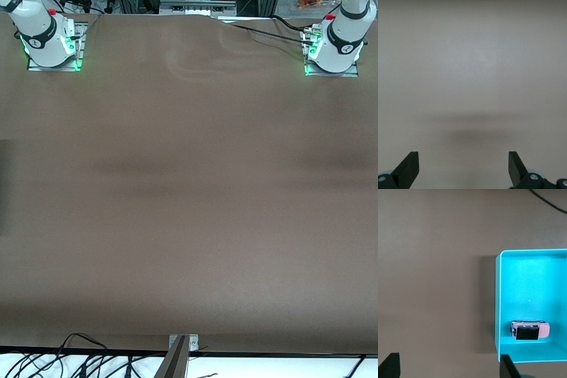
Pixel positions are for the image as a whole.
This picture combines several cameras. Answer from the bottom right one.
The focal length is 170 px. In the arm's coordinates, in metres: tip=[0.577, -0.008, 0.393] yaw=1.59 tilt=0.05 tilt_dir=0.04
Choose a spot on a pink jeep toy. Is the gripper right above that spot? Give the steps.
Pink jeep toy: at (530, 330)
Going straight down, the gripper lands at: (457, 293)
Error right in the picture: about 0.223 m
Error up in the picture: about -0.111 m
Picture right, in the arm's axes = (cos(yaw), sin(yaw)) = (cos(1.59), sin(1.59)) = (-0.019, 1.000)
Picture up, in the arm's axes = (-sin(yaw), cos(yaw)) = (-1.000, -0.019)
Move = error right * picture right + error up * picture up = 0.223 * (-0.019, 1.000) + (-0.111) * (-1.000, -0.019) = (0.107, 0.225) m
Target = tip + move = (0.577, -0.008) + (0.107, 0.225) = (0.684, 0.217) m
Distance to move = sqrt(0.107^2 + 0.225^2) = 0.249 m
Lined up (within 0.02 m)? 0.249 >= 0.02, so no
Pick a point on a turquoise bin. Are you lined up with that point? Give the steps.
Turquoise bin: at (499, 303)
Going straight down, the gripper lands at: (457, 293)
Error right in the picture: about 0.115 m
Error up in the picture: about -0.015 m
Picture right, in the arm's axes = (cos(yaw), sin(yaw)) = (cos(1.59), sin(1.59)) = (-0.019, 1.000)
Picture up, in the arm's axes = (-sin(yaw), cos(yaw)) = (-1.000, -0.019)
Move = error right * picture right + error up * picture up = 0.115 * (-0.019, 1.000) + (-0.015) * (-1.000, -0.019) = (0.013, 0.115) m
Target = tip + move = (0.577, -0.008) + (0.013, 0.115) = (0.590, 0.107) m
Distance to move = sqrt(0.013^2 + 0.115^2) = 0.116 m
Lined up (within 0.02 m)? 0.116 >= 0.02, so no
